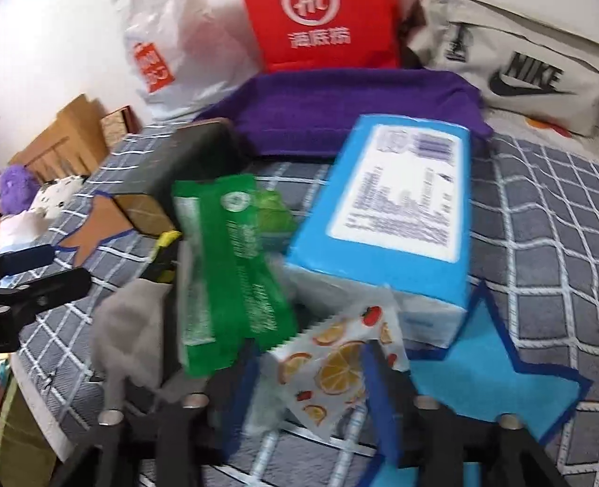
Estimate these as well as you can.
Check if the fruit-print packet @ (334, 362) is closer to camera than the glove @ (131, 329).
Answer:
Yes.
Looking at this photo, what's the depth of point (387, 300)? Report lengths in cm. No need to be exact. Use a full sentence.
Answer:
Measured from the camera, point (387, 300) is 12cm away.
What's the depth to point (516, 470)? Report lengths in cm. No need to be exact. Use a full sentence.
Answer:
The camera is separated from point (516, 470) by 4cm.
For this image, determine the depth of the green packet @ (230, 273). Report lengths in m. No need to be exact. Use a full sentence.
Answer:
The depth of the green packet @ (230, 273) is 0.14m.
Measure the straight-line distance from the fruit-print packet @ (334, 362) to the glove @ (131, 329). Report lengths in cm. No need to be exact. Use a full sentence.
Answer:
Taking depth into account, the fruit-print packet @ (334, 362) and the glove @ (131, 329) are 13cm apart.
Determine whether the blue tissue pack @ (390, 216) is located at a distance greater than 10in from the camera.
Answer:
No.
